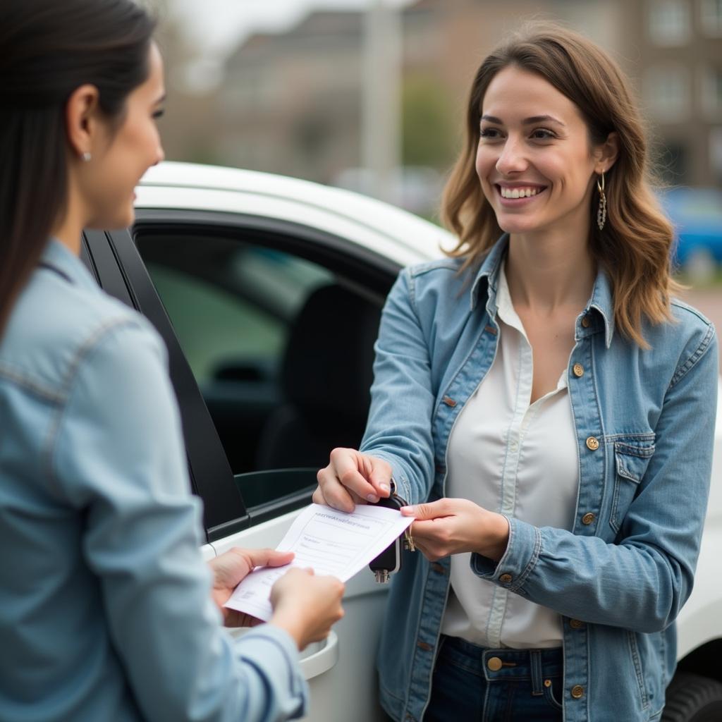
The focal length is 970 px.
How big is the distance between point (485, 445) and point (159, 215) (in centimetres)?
83

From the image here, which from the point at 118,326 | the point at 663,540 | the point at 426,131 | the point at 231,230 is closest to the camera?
the point at 118,326

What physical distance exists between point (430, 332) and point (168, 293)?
6250 mm

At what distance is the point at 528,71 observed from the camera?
2039 millimetres

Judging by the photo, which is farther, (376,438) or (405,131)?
(405,131)

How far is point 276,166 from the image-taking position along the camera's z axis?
2240 inches

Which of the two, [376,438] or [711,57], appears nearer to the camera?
[376,438]

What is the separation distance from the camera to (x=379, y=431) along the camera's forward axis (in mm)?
1964

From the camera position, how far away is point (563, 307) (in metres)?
2.09

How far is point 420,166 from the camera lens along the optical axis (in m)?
48.2

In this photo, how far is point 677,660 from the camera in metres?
2.26

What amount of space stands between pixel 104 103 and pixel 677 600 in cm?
139

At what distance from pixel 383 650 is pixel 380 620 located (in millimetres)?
107

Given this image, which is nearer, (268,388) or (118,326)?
(118,326)

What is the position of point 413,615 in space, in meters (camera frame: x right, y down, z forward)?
(0.11, 0.52, 1.99)

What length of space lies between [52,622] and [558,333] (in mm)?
1272

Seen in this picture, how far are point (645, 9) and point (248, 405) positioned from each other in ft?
174

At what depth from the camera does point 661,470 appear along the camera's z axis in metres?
1.87

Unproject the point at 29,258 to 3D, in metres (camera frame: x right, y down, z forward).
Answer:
(-0.38, -0.12, 1.11)

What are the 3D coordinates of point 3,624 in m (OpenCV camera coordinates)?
(-0.40, 0.30, 1.09)

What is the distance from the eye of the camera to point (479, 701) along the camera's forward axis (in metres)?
1.94

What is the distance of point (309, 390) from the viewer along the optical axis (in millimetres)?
3480

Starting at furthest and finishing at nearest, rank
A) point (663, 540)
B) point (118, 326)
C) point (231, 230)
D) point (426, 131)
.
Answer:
point (426, 131)
point (231, 230)
point (663, 540)
point (118, 326)
